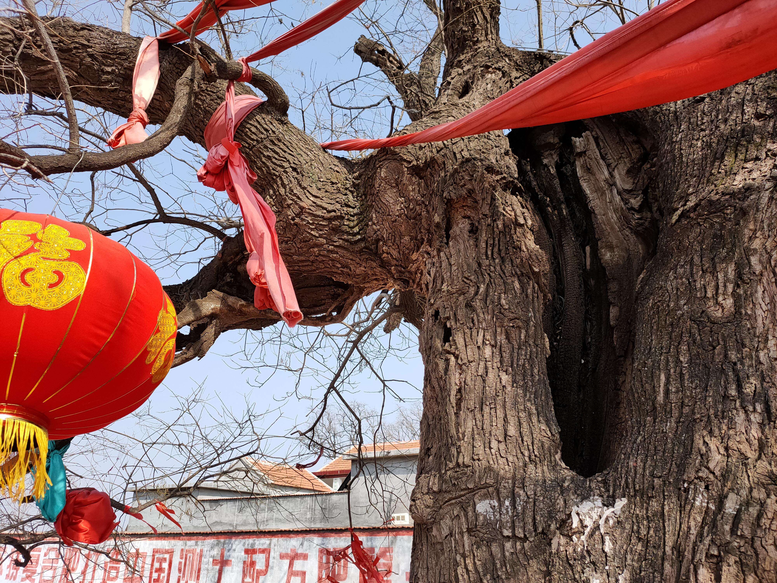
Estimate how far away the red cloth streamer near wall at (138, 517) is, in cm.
355.9
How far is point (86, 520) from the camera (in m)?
2.686
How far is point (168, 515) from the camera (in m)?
3.967
